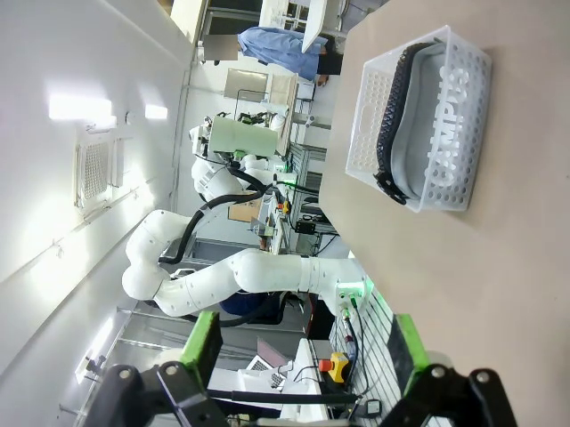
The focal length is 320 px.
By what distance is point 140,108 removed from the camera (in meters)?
3.470

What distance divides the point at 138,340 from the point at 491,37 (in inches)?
157.16

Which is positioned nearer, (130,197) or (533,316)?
(533,316)

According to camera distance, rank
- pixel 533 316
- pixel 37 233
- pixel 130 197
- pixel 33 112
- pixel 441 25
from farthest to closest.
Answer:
pixel 130 197, pixel 37 233, pixel 33 112, pixel 441 25, pixel 533 316

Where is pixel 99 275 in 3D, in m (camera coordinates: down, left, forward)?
(0.574, 1.938, 2.937)

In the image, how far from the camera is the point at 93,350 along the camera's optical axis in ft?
9.062

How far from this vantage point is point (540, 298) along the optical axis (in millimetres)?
214

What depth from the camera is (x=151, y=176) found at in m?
4.243

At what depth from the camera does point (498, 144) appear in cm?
29.0

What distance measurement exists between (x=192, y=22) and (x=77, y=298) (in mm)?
4462

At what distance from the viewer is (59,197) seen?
2079mm

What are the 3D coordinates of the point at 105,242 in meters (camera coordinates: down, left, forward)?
(0.230, 1.865, 2.980)

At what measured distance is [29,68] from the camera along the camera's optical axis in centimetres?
143.4

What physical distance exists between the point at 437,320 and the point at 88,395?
3.538 m

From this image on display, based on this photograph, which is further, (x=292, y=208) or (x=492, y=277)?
(x=292, y=208)

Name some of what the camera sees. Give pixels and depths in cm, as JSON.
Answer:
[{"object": "pouch", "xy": [416, 120], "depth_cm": 34.3}, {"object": "basket", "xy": [370, 108], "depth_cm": 55.8}]

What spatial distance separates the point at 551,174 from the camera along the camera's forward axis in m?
0.215

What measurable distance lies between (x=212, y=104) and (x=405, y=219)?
5340mm
